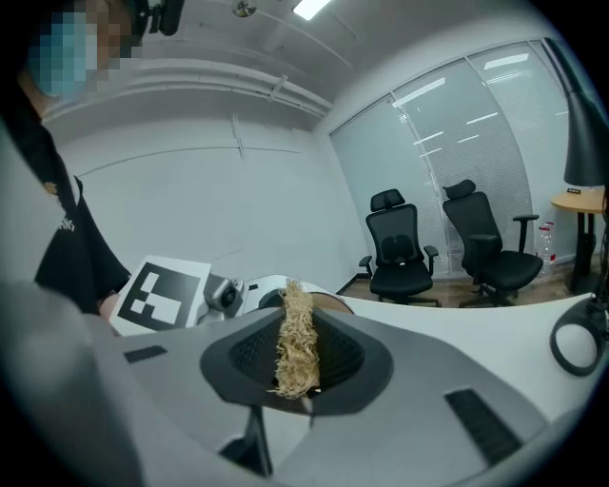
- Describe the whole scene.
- A wide-angle camera looks across a white table in a bright room with white walls and glass panels. Two black office chairs stand by the glass, and a person in dark clothing and a face mask is at the left near a black-and-white marker board. A fibrous, straw-coloured object sits in front of the grey gripper.
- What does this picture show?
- A fisheye view over a grey gripper in an office-like room, with a rough, straw-coloured fibrous object in front of it and two black office chairs in the background.
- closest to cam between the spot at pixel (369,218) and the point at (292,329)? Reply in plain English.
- That's the point at (292,329).
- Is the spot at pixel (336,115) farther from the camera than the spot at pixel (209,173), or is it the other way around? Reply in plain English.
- Farther: the spot at pixel (336,115)
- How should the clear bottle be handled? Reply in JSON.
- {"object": "clear bottle", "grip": "gently around the middle", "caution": "avoid squeezing hard and keep it upright"}
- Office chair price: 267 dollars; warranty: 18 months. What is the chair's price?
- 267 dollars
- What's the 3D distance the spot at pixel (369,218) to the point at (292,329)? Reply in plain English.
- Best guess: 1.56 meters.
